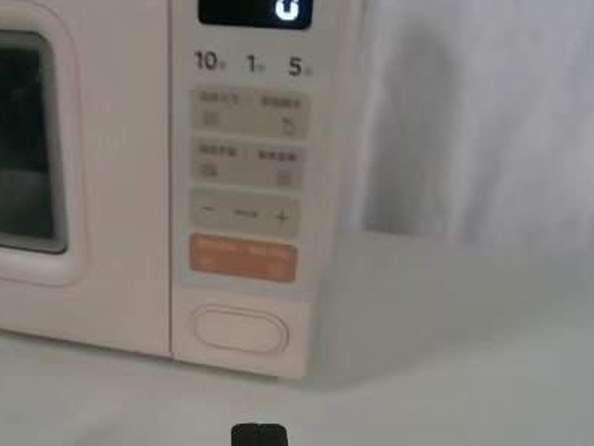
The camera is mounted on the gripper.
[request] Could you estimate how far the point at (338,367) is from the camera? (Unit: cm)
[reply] 38.2 cm
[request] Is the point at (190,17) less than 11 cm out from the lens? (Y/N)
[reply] N
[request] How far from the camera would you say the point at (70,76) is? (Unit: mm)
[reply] 290 mm
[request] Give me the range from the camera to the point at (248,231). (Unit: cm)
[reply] 31.0 cm
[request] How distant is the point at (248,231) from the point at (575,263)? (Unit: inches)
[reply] 14.7 in
